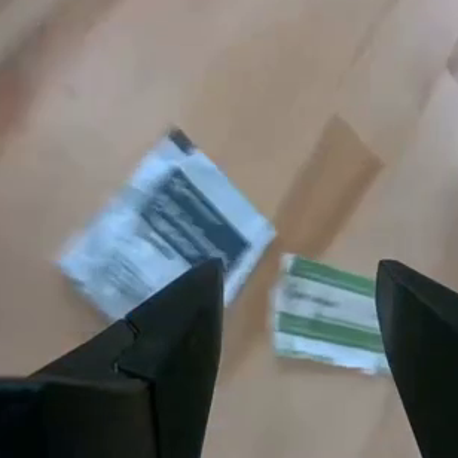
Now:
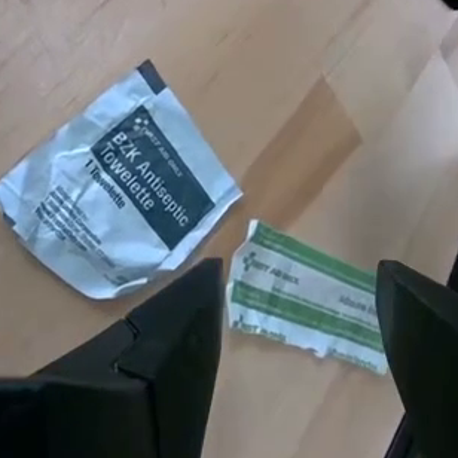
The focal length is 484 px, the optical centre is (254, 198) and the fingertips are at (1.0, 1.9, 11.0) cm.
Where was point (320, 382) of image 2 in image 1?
[373, 399]
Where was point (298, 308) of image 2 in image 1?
[341, 330]
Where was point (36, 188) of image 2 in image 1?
[99, 253]
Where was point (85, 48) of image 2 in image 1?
[122, 125]
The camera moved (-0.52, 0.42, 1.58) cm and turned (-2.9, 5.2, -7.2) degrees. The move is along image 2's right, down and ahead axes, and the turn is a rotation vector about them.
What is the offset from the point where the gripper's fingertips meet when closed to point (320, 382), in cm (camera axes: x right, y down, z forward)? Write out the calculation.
Same point in image 1: (373, 399)
Lens distortion: small
Without the rotation = (373, 399) rotated by (2.9, -5.2, 7.2) degrees = (302, 378)
Parallax in x = 302 - 320 = -18 px
Pixels from centre = 302 - 254 = 48 px
Depth = (focal length * move right - pixels from centre * move ahead) / parallax = (484 * (-0.52) - 48 * 1.58) / (-18) = (-251.68 - 75.84) / (-18) = -327.52 / (-18) = 18.2 cm
Right of the camera = (x - centre x) * depth / focal length = (320 - 254) * 18.2 / 484 = 2.5 cm
Down from the camera = (y - centre y) * depth / focal length = (382 - 198) * 18.2 / 484 = 6.9 cm
Offset = (right, down, depth) - fingertips = (2.5, 6.9, 18.2) - (1.0, 1.9, 11.0) = (1.5, 5.0, 7.2) cm
Would closing now pinch that exact spot? no
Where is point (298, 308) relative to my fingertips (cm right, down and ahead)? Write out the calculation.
Same point in image 1: (341, 330)
Lens distortion: small
Without the rotation = (341, 330) rotated by (2.9, -5.2, 7.2) degrees = (280, 310)
Parallax in x = 280 - 298 = -18 px
Pixels from centre = 280 - 254 = 26 px
Depth = (focal length * move right - pixels from centre * move ahead) / parallax = (484 * (-0.52) - 26 * 1.58) / (-18) = (-251.68 - 41.08) / (-18) = -292.76 / (-18) = 16.3 cm
Right of the camera = (x - centre x) * depth / focal length = (298 - 254) * 16.3 / 484 = 1.5 cm
Down from the camera = (y - centre y) * depth / focal length = (308 - 198) * 16.3 / 484 = 3.7 cm
Offset = (right, down, depth) - fingertips = (1.5, 3.7, 16.3) - (1.0, 1.9, 11.0) = (0.5, 1.8, 5.3) cm
Would closing now pinch that exact spot? no
